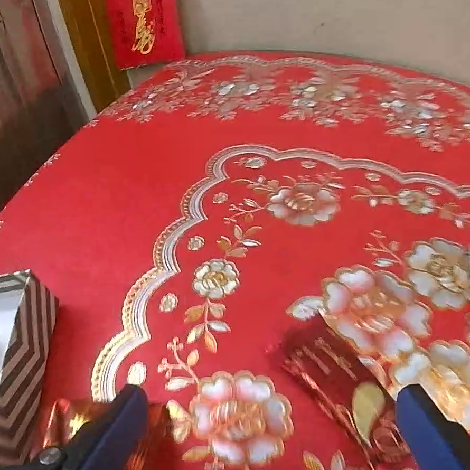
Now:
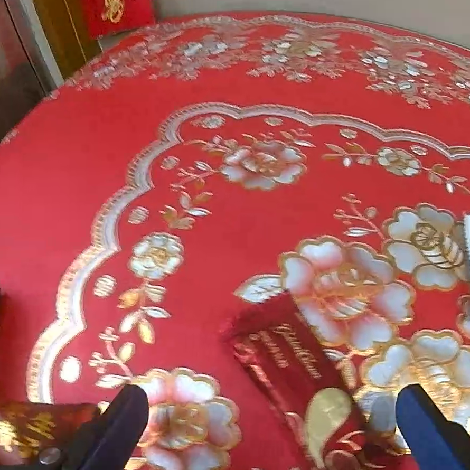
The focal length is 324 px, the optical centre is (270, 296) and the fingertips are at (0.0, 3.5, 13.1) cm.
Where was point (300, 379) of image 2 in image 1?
[341, 380]
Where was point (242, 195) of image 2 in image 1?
[286, 229]
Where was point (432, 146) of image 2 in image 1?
[443, 186]
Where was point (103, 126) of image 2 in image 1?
[149, 158]
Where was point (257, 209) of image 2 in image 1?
[301, 242]
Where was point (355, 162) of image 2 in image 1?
[380, 202]
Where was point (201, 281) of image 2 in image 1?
[256, 301]
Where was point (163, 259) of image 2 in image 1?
[222, 281]
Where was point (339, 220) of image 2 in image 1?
[369, 252]
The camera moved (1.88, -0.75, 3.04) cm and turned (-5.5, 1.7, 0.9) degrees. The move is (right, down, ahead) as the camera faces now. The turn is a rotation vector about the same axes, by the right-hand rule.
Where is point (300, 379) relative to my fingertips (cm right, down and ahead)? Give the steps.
Same point in image 1: (341, 380)
Lens distortion: small
Corrected for the turn = (341, 380) rotated by (5.5, -1.7, -0.9) degrees = (331, 346)
Parallax in y = 346 - 379 = -33 px
Pixels from centre = 346 - 296 = 50 px
Depth = (focal length * move down - pixels from centre * move ahead) / parallax = (324 * (-0.75) - 50 * 3.04) / (-33) = (-243 - 152) / (-33) = -395 / (-33) = 12.0 cm
Right of the camera = (x - centre x) * depth / focal length = (300 - 270) * 12.0 / 324 = 1.1 cm
Down from the camera = (y - centre y) * depth / focal length = (379 - 296) * 12.0 / 324 = 3.1 cm
Offset = (right, down, depth) - fingertips = (1.1, 3.1, 12.0) - (0.0, 3.5, 13.1) = (1.1, -0.4, -1.1) cm
If I closed now, would that point be between the fingertips? yes
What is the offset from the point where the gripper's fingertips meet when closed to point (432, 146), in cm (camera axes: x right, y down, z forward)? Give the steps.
Same point in image 1: (443, 186)
Lens distortion: too large to triangulate
Depth ≈ 18.8 cm
Right of the camera ≈ 11.2 cm
Down from the camera ≈ -10.5 cm
Offset = (right, down, depth) - fingertips = (11.2, -10.5, 18.8) - (0.0, 3.5, 13.1) = (11.2, -14.0, 5.7) cm
If I closed now, would that point be between the fingertips? no
